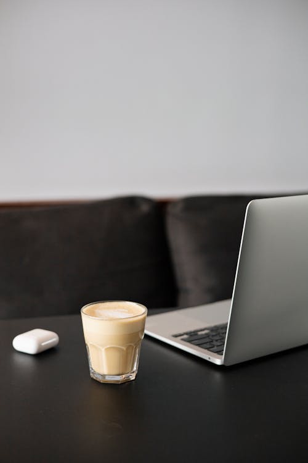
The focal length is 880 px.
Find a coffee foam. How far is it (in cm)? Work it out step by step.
Pixel: (113, 310)
Endpoints: (83, 310), (143, 309)
Span in the image = √((143 - 83)² + (310 - 309)²) = 60 px
Physical span ≈ 7.6 cm
Distance = focal length × physical span / span in the image = 880 × 7.6 / 60 = 111.5 cm
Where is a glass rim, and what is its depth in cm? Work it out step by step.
Pixel: (113, 301)
Endpoints: (80, 310), (147, 309)
Span in the image = √((147 - 80)² + (310 - 309)²) = 67 px
Physical span ≈ 8.4 cm
Distance = focal length × physical span / span in the image = 880 × 8.4 / 67 = 110.3 cm
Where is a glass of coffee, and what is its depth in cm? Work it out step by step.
Pixel: (113, 339)
Endpoints: (113, 382), (114, 300)
Span in the image = √((114 - 113)² + (382 - 300)²) = 82 px
Physical span ≈ 10.0 cm
Distance = focal length × physical span / span in the image = 880 × 10.0 / 82 = 107.3 cm
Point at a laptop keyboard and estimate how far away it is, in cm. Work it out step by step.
Pixel: (206, 337)
Endpoints: (173, 336), (225, 339)
Span in the image = √((225 - 173)² + (339 - 336)²) = 52 px
Physical span ≈ 7.2 cm
Distance = focal length × physical span / span in the image = 880 × 7.2 / 52 = 121.8 cm
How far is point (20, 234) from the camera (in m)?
1.803
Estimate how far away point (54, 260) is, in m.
1.814
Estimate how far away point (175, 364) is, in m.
1.142
